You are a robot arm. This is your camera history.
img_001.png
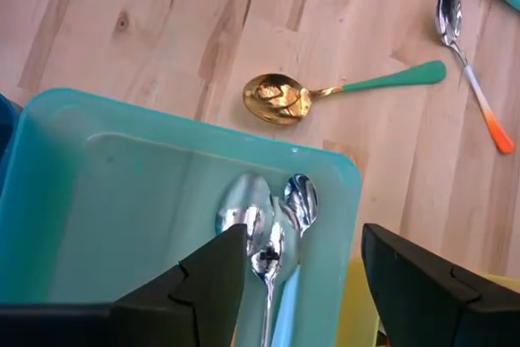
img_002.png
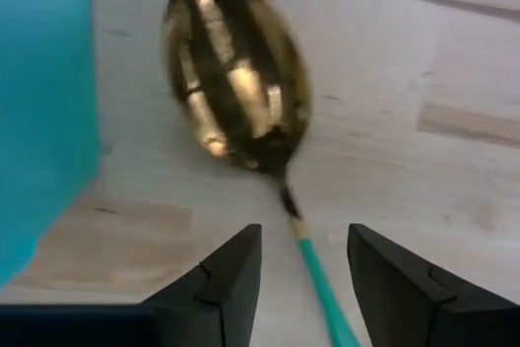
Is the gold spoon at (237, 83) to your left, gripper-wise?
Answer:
Yes.
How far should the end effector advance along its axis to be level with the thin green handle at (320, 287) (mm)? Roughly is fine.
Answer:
20 mm.
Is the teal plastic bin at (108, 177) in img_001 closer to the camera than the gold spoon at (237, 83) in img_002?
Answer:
No.
